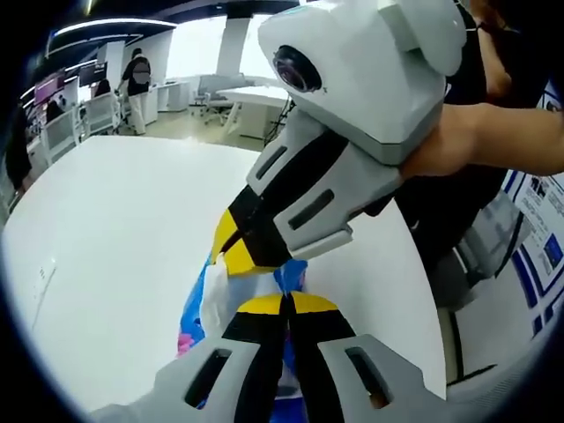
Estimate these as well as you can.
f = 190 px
(1) Give me the difference in range between the spot at pixel (256, 77) and the spot at pixel (330, 196), the first being farther.
Solution: Roughly 3.299 metres.
(2) The spot at pixel (253, 129) and the spot at pixel (216, 122): how much farther off is the second one?
Solution: It's 0.498 metres deeper.
(3) how far away is the spot at pixel (372, 178) from the camera in this shot
Solution: Its depth is about 0.070 metres.
(4) So how far away from us is the spot at pixel (256, 307) in this picture?
Solution: Roughly 0.085 metres from the viewpoint.
(5) Kindly provide the distance between the spot at pixel (352, 204) and the spot at pixel (256, 77).
Solution: Somewhere around 4.506 metres.
(6) Let me know the depth of the spot at pixel (352, 204).
Solution: 0.074 metres or so.
